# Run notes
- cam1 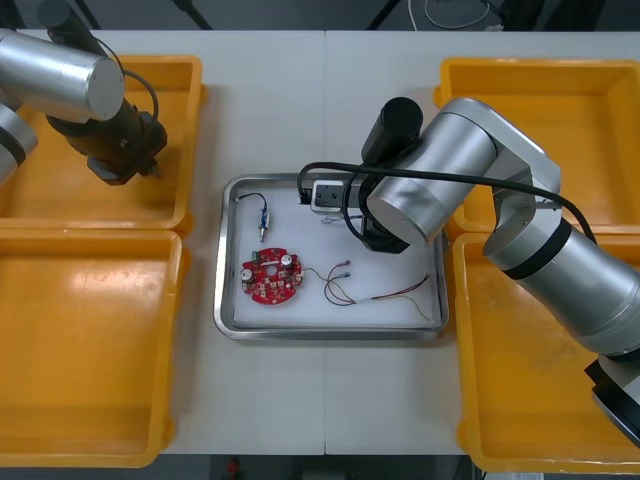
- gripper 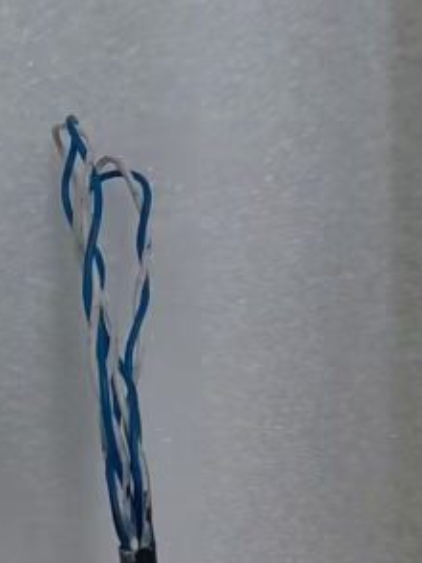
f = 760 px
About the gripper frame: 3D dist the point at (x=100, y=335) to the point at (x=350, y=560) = 66 millimeters
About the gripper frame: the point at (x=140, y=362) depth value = 125 millimeters
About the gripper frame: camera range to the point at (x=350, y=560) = 142 millimeters
